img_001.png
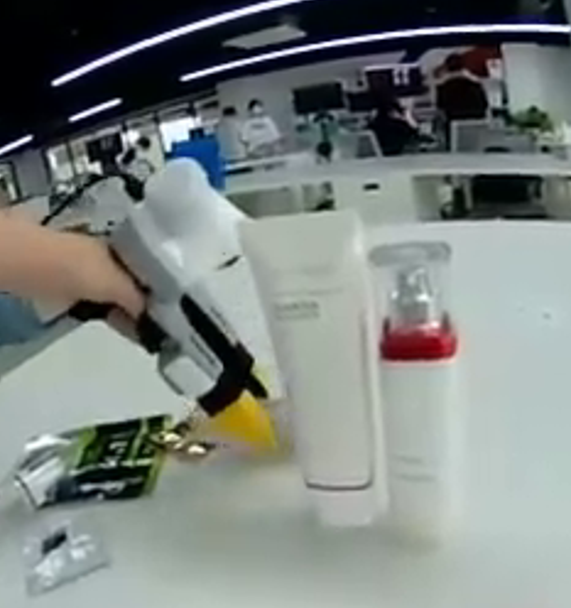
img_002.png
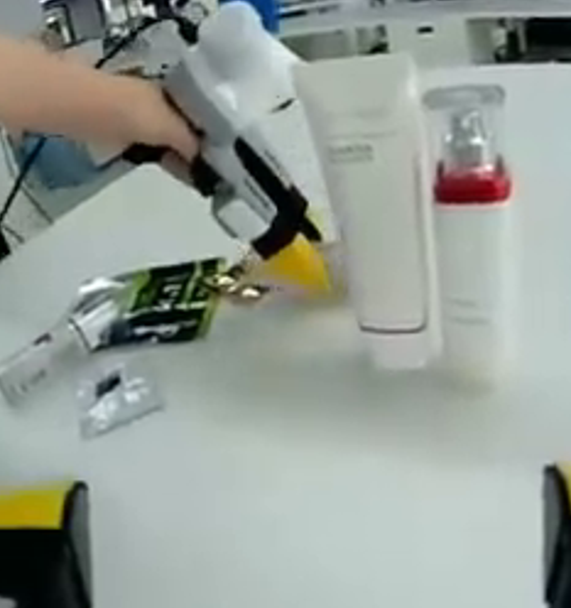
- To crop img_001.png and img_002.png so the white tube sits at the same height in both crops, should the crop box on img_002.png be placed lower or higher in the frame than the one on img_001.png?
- higher
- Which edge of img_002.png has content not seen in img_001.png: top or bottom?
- bottom
